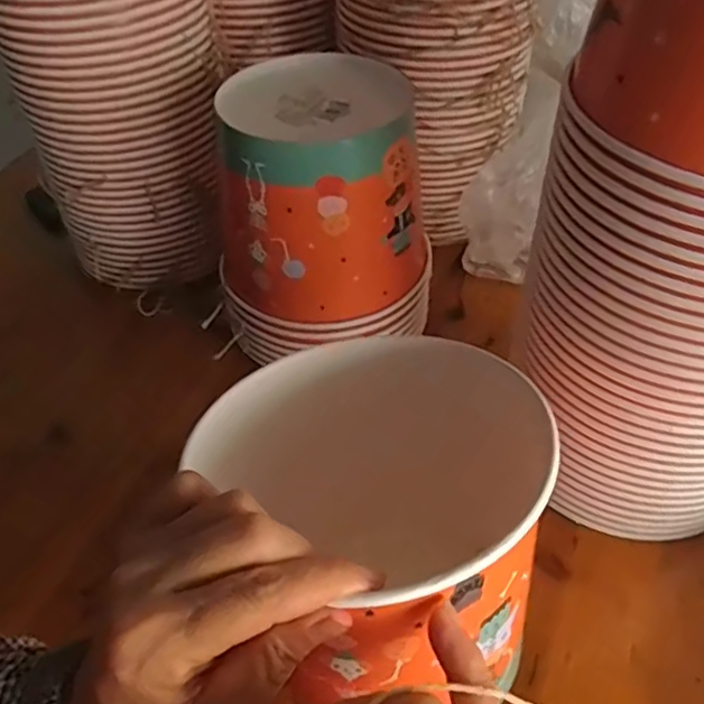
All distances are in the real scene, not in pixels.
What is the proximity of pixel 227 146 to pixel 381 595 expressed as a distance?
0.313m

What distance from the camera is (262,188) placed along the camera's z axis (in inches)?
16.38

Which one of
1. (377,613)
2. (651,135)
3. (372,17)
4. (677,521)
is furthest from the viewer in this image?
(372,17)

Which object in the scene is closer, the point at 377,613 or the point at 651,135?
the point at 377,613

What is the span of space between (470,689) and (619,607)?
213 millimetres

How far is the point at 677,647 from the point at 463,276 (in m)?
0.335

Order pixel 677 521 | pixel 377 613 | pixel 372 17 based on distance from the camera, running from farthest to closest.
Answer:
pixel 372 17, pixel 677 521, pixel 377 613

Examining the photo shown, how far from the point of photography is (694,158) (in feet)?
0.832

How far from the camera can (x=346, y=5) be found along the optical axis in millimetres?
527

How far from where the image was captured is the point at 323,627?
0.729 feet

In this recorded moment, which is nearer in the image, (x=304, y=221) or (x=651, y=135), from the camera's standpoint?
(x=651, y=135)

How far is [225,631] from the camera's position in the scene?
208 millimetres

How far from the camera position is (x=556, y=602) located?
387 mm

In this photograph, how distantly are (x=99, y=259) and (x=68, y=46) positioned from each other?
17.2 cm

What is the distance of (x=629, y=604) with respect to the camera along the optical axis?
0.386m

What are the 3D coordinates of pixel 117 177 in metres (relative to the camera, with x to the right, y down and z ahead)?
(-0.183, -0.136, 0.523)

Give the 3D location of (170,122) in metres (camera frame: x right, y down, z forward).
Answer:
(-0.140, -0.177, 0.517)

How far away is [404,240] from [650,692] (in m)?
0.305

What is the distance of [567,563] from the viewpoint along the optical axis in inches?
15.88

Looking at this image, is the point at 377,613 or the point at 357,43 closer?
the point at 377,613

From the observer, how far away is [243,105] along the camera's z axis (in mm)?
436

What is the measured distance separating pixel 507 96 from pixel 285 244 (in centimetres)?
24.3

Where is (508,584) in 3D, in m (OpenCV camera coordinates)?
(0.060, 0.090, 0.259)
